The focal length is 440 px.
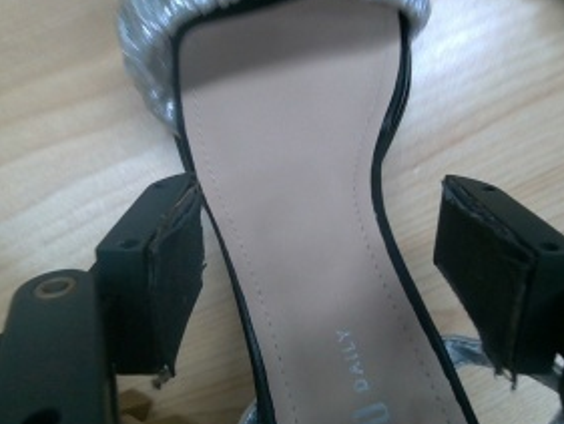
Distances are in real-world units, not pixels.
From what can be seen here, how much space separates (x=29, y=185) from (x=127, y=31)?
0.237ft

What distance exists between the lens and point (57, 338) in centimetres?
6.2

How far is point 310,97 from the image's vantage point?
0.14 metres

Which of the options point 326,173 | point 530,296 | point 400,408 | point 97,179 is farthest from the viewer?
point 97,179

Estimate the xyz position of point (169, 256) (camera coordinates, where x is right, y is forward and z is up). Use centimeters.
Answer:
(-2.1, 8.3, -0.8)

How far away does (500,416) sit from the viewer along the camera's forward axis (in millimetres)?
153

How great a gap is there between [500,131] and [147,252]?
14.2 cm

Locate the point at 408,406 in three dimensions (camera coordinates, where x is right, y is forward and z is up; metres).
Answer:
(0.032, 0.108, -0.049)

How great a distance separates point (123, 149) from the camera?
158mm

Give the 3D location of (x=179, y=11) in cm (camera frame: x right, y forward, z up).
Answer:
(-2.7, 11.6, 5.3)

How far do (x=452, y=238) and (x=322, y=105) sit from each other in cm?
6.8

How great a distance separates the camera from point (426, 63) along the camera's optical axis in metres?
0.16

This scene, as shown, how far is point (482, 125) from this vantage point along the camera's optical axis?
162 millimetres

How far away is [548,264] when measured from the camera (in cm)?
7.0

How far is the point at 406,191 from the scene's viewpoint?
0.523 feet

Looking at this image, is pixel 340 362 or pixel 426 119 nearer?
pixel 340 362

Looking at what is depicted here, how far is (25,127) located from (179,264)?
108 mm

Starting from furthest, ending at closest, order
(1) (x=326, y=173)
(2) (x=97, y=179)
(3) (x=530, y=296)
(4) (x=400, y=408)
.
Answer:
1. (2) (x=97, y=179)
2. (1) (x=326, y=173)
3. (4) (x=400, y=408)
4. (3) (x=530, y=296)

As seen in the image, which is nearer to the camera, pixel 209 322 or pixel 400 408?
pixel 400 408

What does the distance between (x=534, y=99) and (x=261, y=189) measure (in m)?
0.11

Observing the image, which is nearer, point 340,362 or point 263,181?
point 340,362

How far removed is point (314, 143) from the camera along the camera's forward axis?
0.14 m

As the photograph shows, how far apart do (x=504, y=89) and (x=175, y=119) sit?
0.12m
